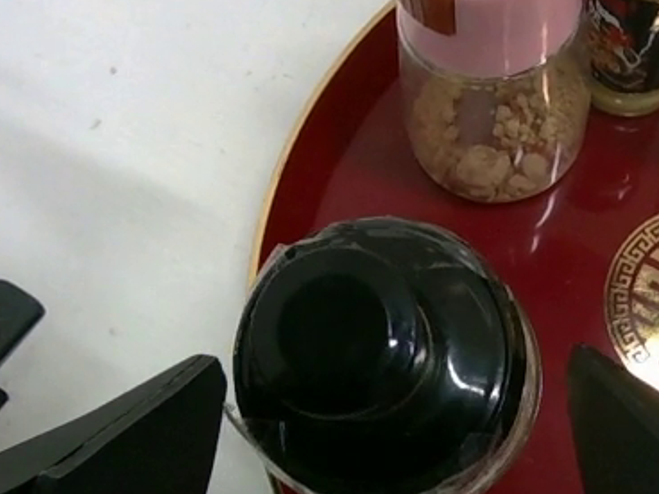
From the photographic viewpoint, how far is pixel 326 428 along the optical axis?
0.117 m

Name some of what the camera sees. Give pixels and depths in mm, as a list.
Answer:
- pink-capped jar (489,20): 155 mm
- black-capped jar (384,360): 98 mm

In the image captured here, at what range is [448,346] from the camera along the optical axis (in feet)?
0.392

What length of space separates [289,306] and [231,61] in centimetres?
21.1

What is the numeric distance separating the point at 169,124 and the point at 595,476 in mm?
223

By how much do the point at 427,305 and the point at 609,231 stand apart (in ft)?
0.448

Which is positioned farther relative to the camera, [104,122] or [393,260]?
[104,122]

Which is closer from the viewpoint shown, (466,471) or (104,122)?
(466,471)

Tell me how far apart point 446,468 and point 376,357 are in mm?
35

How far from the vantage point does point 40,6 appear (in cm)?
32.7

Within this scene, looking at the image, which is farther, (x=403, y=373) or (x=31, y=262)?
(x=31, y=262)

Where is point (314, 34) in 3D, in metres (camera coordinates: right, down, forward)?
(-0.005, -0.085, 0.288)

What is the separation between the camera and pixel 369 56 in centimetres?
25.4

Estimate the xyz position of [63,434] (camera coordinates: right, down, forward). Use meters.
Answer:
(-0.037, 0.027, 0.104)

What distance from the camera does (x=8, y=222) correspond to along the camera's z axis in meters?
0.297

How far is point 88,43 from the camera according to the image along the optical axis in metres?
0.314

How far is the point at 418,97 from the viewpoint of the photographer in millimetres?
209

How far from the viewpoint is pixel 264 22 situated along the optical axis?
0.970 feet
